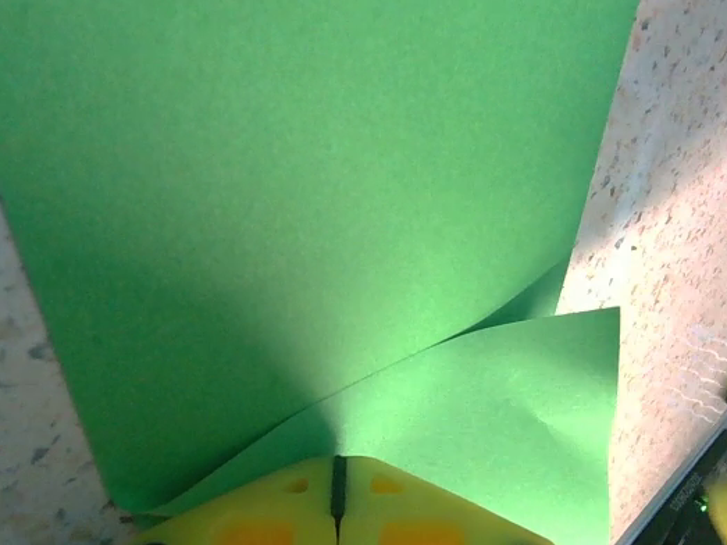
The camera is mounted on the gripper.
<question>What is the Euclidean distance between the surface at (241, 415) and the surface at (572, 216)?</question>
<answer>Roughly 0.083 m.</answer>
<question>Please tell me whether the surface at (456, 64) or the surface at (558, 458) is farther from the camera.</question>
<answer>The surface at (558, 458).</answer>
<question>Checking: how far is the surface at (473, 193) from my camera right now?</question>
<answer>Roughly 0.091 m.</answer>
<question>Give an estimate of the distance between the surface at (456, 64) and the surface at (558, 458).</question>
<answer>Roughly 0.089 m.</answer>
